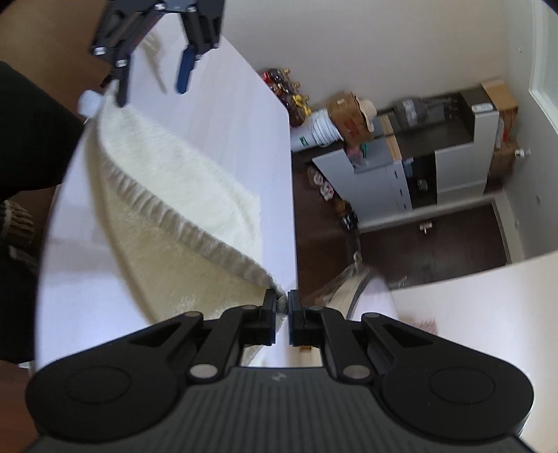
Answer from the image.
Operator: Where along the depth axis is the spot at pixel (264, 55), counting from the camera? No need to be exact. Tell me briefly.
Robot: Close to 5 ft.
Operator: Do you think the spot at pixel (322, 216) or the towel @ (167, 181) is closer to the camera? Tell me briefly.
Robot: Should be the towel @ (167, 181).
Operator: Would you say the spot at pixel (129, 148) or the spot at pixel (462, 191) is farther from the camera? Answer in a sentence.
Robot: The spot at pixel (462, 191) lies farther out.
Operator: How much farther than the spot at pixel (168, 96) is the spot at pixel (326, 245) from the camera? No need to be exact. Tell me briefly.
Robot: 7 ft farther.
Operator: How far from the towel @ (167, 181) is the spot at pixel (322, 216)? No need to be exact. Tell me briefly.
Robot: 8 ft or so.
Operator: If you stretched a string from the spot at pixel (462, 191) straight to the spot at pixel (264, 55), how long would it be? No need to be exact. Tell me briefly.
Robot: Estimated: 9 ft.
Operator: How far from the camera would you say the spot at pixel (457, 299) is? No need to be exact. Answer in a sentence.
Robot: It's 5 ft away.
